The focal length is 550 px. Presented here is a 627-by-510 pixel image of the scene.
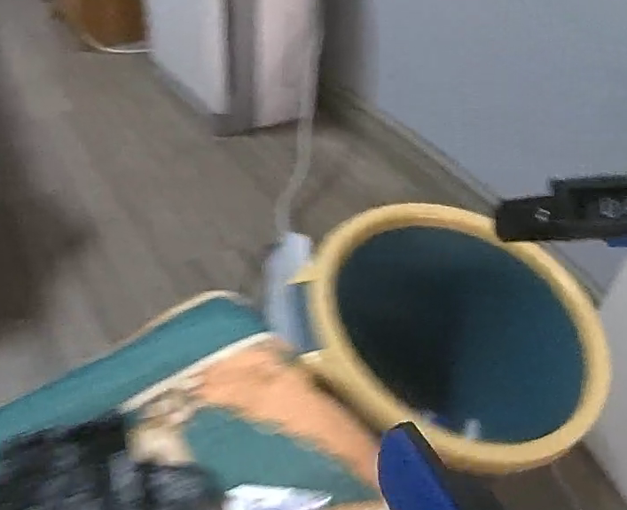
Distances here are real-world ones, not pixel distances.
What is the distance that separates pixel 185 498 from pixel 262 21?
2.942 ft

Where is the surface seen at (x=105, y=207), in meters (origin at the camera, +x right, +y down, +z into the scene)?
(-0.350, -0.085, 0.879)

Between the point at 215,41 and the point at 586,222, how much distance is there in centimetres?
90.8

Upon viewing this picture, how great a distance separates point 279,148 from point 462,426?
2.191 ft

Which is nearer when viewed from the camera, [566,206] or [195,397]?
[566,206]

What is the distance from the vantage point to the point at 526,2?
2.292ft

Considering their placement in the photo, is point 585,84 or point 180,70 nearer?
point 585,84

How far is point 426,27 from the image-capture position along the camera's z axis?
88.6 centimetres

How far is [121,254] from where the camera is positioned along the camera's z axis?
0.799 m

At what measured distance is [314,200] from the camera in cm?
95.1

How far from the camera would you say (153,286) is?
0.756 m

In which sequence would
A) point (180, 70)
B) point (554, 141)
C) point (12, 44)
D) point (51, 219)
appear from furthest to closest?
point (12, 44) → point (180, 70) → point (51, 219) → point (554, 141)

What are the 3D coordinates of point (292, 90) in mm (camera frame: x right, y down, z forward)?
(-33, -342, 1105)

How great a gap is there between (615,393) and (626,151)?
31.1cm

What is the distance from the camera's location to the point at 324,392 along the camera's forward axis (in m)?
0.373

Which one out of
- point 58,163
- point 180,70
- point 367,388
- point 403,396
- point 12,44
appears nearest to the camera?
point 367,388

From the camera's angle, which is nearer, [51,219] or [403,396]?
[403,396]

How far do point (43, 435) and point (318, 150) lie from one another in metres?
0.873

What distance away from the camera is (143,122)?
1.108 meters

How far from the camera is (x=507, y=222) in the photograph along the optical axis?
0.229 meters

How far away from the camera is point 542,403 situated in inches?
18.35

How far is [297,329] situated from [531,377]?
0.259 meters

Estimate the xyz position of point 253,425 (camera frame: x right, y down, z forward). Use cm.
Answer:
(-3.7, 11.2, 34.7)
